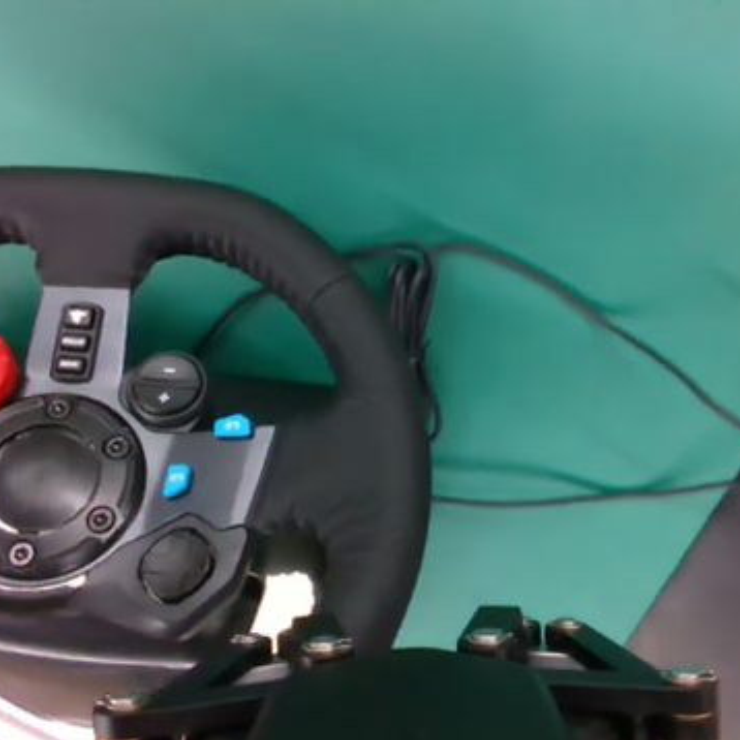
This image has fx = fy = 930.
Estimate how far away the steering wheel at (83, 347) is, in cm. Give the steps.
Physical size ≈ 18.9 cm
Opposite edges: (78, 171), (93, 664)
Size in pixels = √((93 - 78)² + (664 - 171)²) = 493 px
Distance from the camera = focal length · physical size / size in pixels = 930 · 18.9 / 493 = 35.7 cm
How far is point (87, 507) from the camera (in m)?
0.330
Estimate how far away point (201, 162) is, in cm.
45.9
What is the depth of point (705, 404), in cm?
48.0
